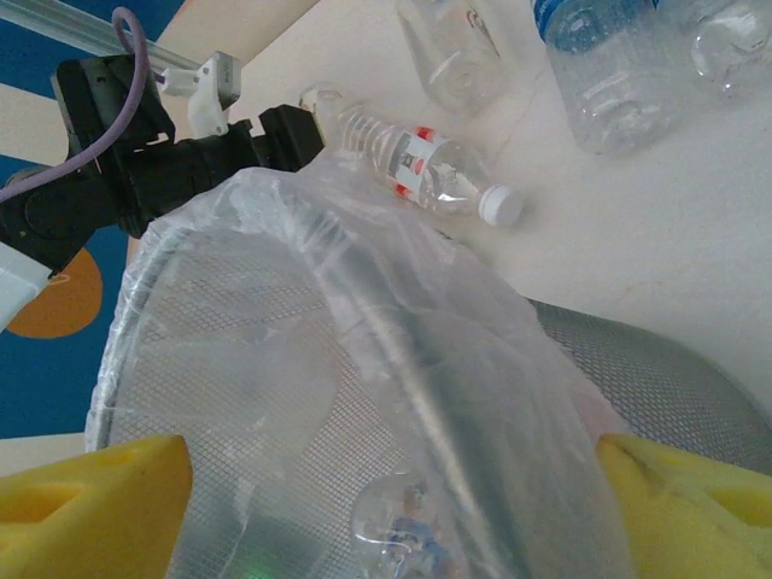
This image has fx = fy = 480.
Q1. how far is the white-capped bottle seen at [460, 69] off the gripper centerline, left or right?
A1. About 5.8 centimeters to the right.

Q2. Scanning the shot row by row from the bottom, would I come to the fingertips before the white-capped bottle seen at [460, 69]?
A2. Yes.

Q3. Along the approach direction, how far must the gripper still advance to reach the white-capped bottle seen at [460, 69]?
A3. The white-capped bottle seen at [460, 69]: 35.8 centimeters.

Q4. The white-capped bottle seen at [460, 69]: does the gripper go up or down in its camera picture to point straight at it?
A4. Nudge it up.

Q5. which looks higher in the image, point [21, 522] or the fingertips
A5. The fingertips are higher in the image.

